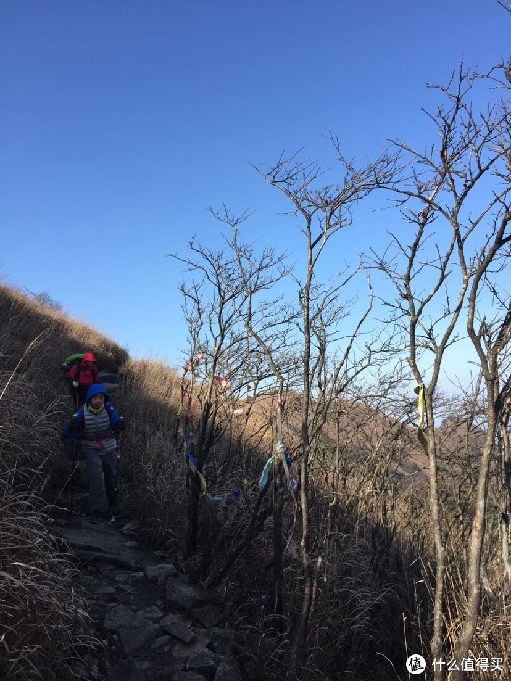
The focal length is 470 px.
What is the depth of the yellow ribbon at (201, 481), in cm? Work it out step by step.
Edges: (198, 470), (204, 494)
True size ≈ 23.8 cm
Size in the image = √((204 − 198)² + (494 − 470)²) = 25 px
Depth = focal length × true size ÷ size in the image = 470 × 23.8 ÷ 25 = 447.4 cm
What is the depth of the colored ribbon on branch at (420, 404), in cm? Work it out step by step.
Edges: (419, 384), (420, 430)
True size ≈ 28.1 cm
Size in the image = √((420 − 419)² + (430 − 384)²) = 46 px
Depth = focal length × true size ÷ size in the image = 470 × 28.1 ÷ 46 = 287.1 cm
